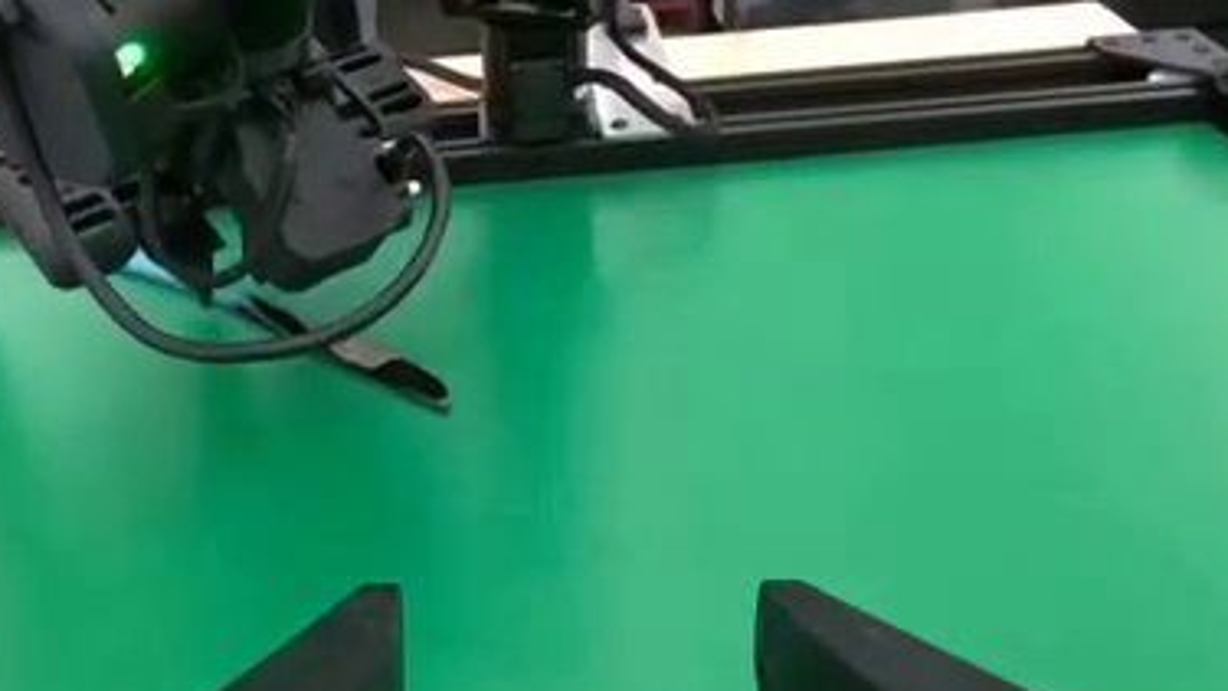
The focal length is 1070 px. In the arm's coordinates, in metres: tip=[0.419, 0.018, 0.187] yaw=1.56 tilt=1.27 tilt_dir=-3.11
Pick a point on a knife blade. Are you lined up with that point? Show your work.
Knife blade: pixel (388, 374)
Where the gripper would land, going straight down: below the image
Offset right in the image ≈ -0.071 m
Offset up in the image ≈ 0.295 m
Image right, in the arm's axes = (cos(yaw), sin(yaw)) = (cos(1.56), sin(1.56)) = (0.011, 1.000)
Image up, in the arm's axes = (-sin(yaw), cos(yaw)) = (-1.000, 0.011)
Move = offset right × image right + offset up × image up = -0.071 × (0.011, 1.000) + 0.295 × (-1.000, 0.011) = (-0.296, -0.068) m
Target = tip + move = (0.419, 0.018) + (-0.296, -0.068) = (0.123, -0.050) m
Distance to move = √((-0.296)² + (-0.068)²) = 0.304 m
Lined up (within 0.02 m)? 0.304 ≥ 0.02, so no
